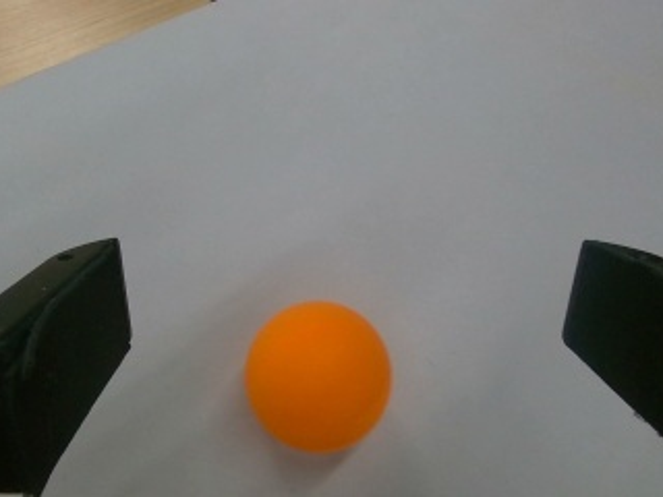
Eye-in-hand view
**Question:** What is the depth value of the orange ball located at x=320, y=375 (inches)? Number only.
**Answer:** 4.5

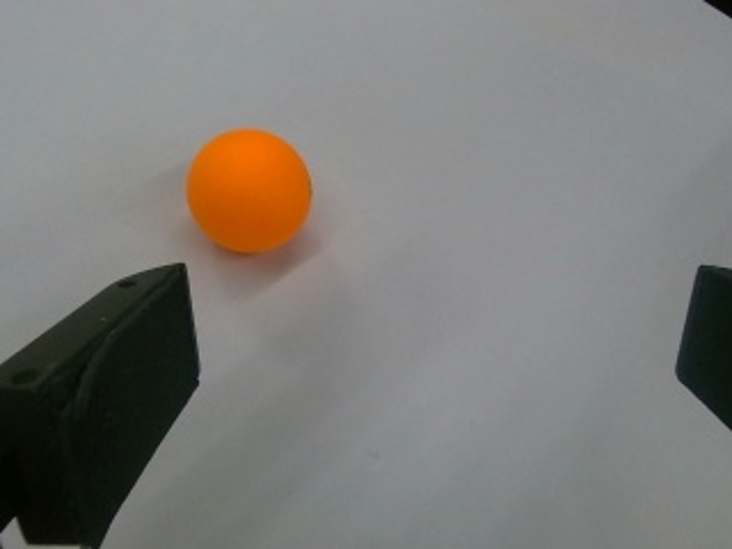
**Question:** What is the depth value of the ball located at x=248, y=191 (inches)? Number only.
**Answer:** 6.0

